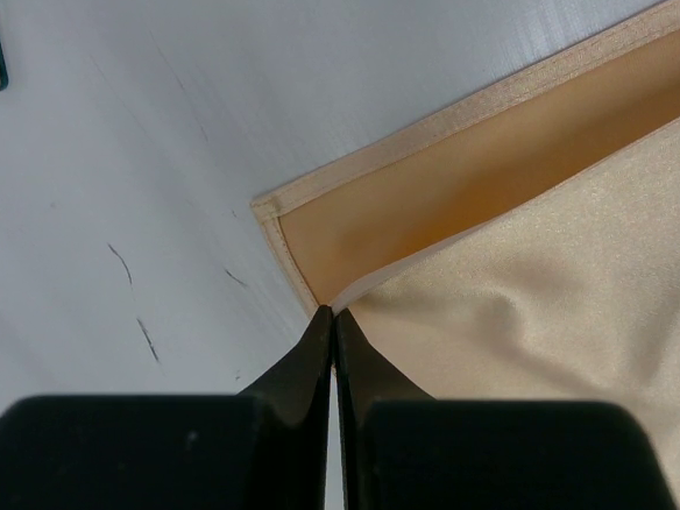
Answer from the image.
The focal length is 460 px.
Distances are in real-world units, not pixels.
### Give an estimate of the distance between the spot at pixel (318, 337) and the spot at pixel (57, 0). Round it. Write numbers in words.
six inches

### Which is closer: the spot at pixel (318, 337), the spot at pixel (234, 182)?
the spot at pixel (318, 337)

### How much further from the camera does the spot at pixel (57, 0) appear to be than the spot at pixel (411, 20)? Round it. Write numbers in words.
one inch

